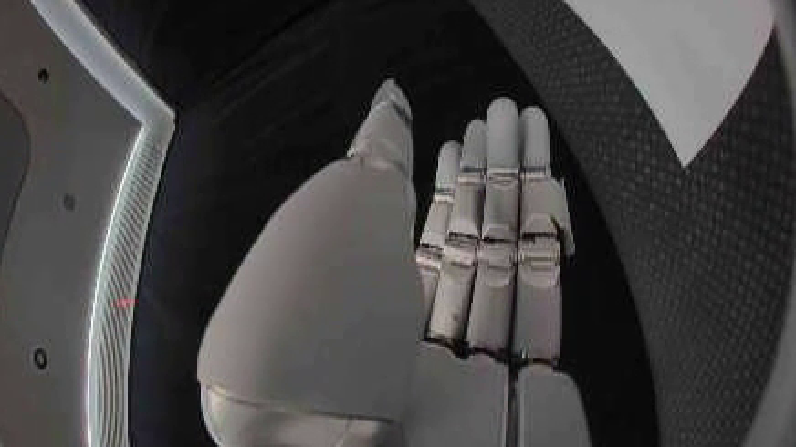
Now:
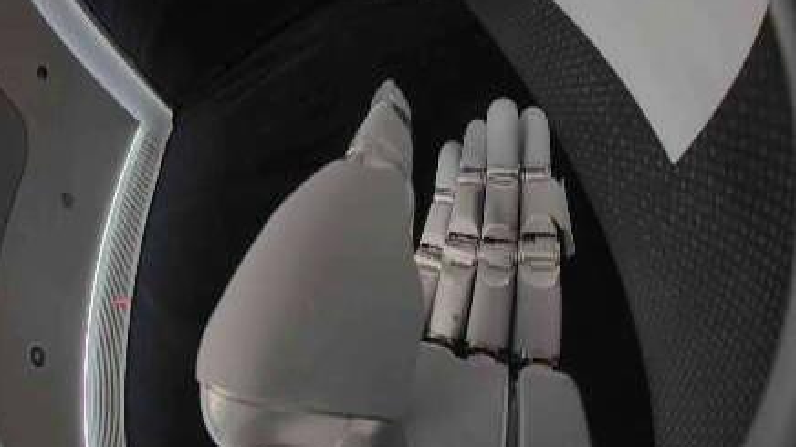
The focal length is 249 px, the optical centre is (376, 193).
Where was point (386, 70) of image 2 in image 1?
[386, 69]
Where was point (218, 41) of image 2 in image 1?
[218, 41]
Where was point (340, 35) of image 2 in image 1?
[341, 35]
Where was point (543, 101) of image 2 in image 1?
[548, 99]
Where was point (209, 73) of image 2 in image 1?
[209, 74]
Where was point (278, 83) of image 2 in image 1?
[279, 83]
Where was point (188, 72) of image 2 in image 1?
[189, 73]
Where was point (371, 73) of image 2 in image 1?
[372, 73]
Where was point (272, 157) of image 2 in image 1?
[274, 158]
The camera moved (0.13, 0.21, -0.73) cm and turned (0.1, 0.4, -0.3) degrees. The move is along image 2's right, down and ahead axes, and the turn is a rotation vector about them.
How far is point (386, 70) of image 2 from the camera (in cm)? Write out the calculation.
Match in image 1: (386, 69)
Lens distortion: too large to triangulate
Depth by eye ≈ 85.7 cm
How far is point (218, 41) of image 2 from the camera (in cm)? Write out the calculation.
Match in image 1: (218, 41)
Lens distortion: too large to triangulate
Depth by eye ≈ 119.9 cm
